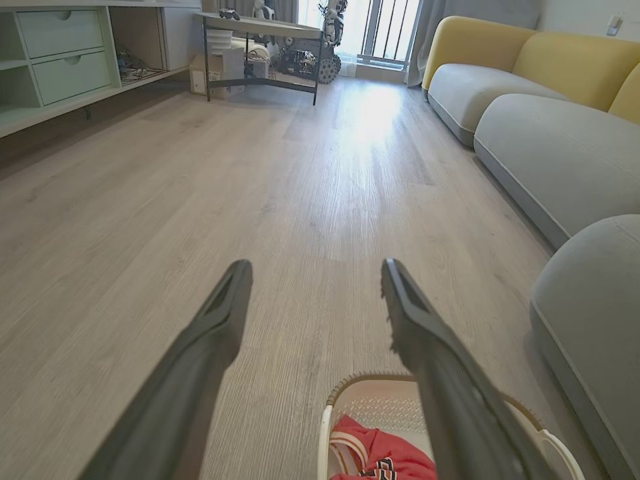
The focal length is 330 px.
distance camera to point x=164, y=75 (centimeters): 183.7
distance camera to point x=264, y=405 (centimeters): 56.7
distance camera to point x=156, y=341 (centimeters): 64.4
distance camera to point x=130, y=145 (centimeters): 140.2
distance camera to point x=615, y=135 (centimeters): 99.6
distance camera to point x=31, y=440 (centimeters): 48.3
